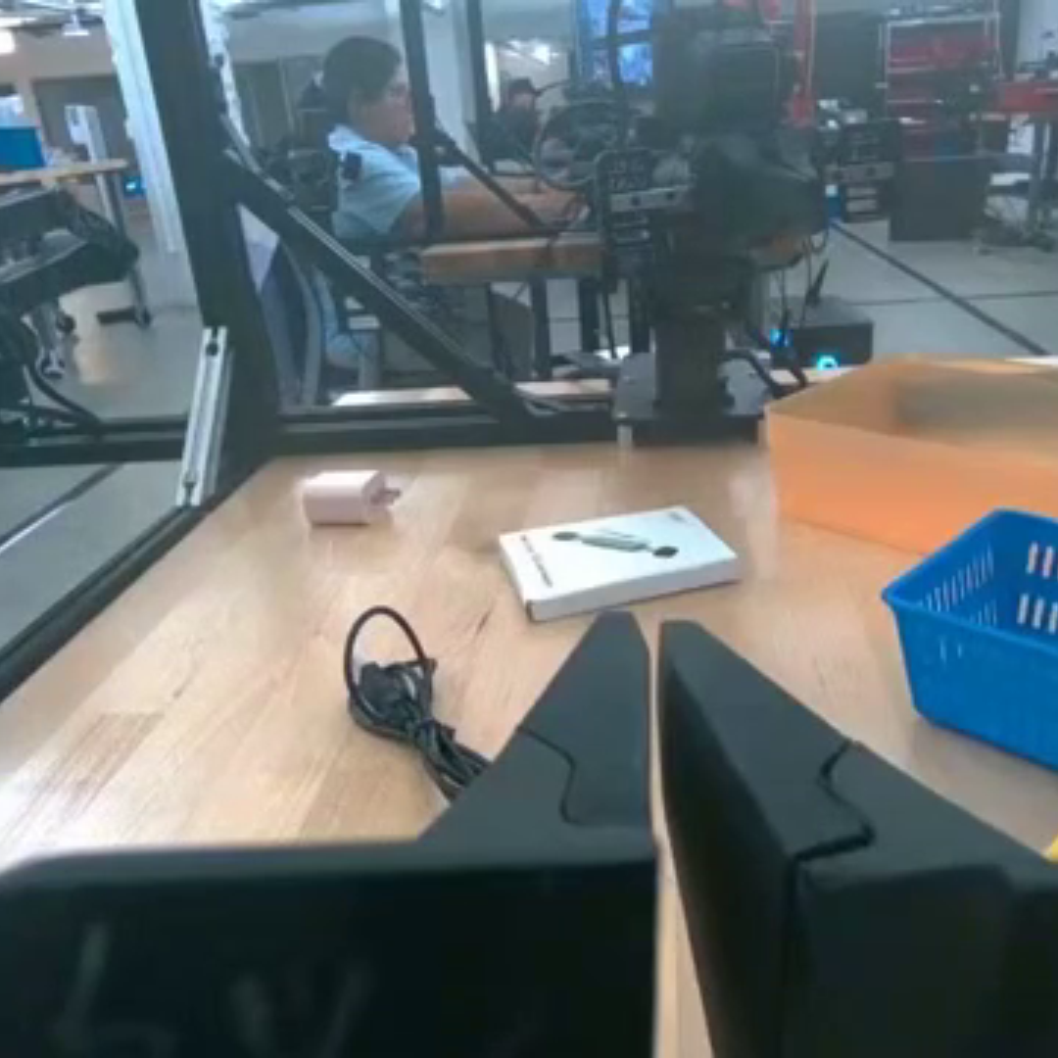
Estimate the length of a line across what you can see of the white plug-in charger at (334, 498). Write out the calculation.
Physical size ≈ 6.1 cm
Endpoints: (301, 498), (395, 498)
Size in the image = 395 − 301 = 94 px
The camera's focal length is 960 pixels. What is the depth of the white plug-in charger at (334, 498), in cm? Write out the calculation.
Distance from the camera = focal length × physical size ÷ size in the image = 960 × 6.1 ÷ 94 = 62.3 cm
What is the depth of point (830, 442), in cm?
55.1
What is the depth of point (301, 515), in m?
0.664
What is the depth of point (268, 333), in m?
0.760
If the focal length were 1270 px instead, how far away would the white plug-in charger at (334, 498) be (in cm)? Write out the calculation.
Distance from the camera = focal length × physical size ÷ size in the image = 1270 × 6.1 ÷ 94 = 82.4 cm
